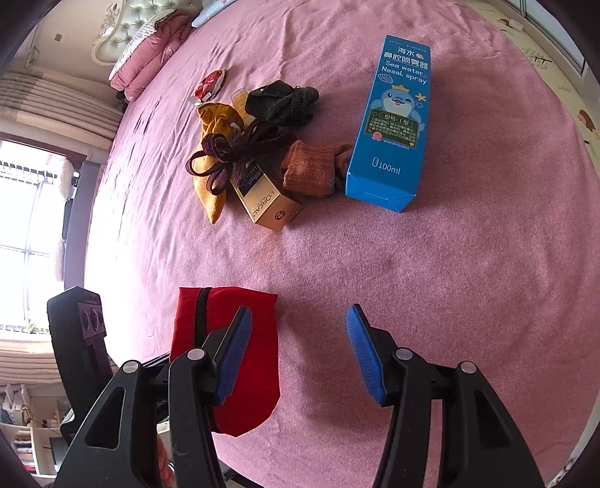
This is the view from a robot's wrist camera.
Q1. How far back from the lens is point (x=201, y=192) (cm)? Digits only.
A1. 27.0

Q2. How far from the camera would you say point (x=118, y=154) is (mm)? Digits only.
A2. 907

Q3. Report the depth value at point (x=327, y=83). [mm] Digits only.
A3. 226

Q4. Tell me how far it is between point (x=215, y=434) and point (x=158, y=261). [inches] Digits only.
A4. 12.4

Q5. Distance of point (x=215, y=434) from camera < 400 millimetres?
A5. Yes.

